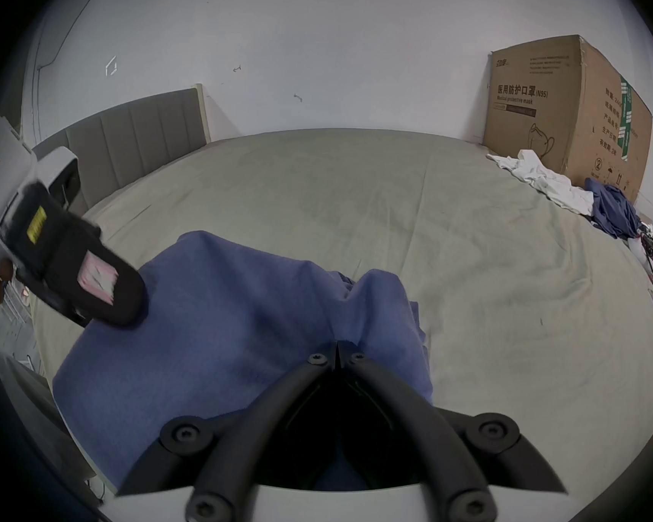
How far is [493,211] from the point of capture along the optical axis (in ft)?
0.819

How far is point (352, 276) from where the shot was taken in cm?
17.5

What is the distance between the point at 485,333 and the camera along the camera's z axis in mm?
122

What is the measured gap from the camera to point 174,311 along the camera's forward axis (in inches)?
4.88

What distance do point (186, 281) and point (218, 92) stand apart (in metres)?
1.306

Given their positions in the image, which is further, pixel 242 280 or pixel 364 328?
pixel 242 280

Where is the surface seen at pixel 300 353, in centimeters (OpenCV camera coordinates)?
(-1.5, 5.3, 11.7)

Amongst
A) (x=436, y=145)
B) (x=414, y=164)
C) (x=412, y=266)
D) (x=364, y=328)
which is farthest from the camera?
(x=436, y=145)

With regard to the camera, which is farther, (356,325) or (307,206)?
(307,206)

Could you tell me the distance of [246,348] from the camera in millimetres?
119

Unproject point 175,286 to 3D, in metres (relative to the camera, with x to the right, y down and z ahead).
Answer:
(-0.109, 0.020, 0.133)

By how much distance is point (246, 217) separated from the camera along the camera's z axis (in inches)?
10.27

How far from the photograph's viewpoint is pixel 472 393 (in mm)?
95

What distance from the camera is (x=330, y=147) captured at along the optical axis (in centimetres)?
54.6

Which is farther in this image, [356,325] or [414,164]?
[414,164]

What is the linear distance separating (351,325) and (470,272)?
0.129 meters

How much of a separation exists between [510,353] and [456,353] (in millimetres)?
45

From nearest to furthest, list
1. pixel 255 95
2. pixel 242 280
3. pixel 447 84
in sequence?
1. pixel 242 280
2. pixel 447 84
3. pixel 255 95

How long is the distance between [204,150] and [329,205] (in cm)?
85.9

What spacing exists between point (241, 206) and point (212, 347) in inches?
8.60

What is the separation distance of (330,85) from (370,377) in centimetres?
111.4

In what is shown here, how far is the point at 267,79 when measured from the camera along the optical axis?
2.635 ft

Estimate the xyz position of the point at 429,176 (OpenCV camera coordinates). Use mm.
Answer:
(189, -157, 350)
